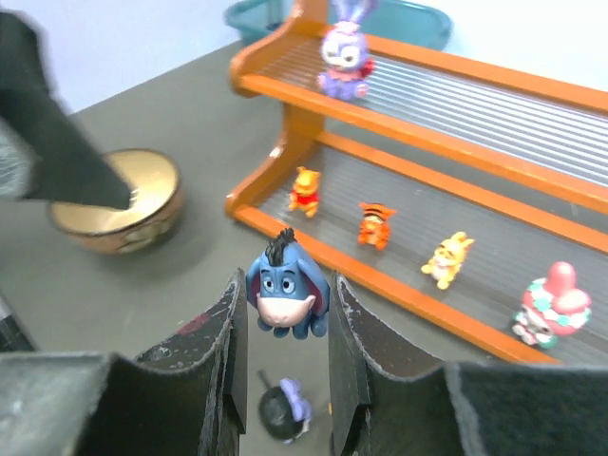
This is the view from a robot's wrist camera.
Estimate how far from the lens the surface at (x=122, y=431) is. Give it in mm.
It's 29 millimeters away.
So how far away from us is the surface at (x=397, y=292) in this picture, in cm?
It's roughly 33.9 centimeters from the lens.
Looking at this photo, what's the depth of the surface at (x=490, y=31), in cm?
Roughly 59.9 centimeters from the viewpoint.
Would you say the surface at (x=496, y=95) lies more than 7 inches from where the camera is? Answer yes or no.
yes
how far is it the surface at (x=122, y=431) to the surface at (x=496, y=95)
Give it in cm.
Somewhere around 37.0 centimeters.
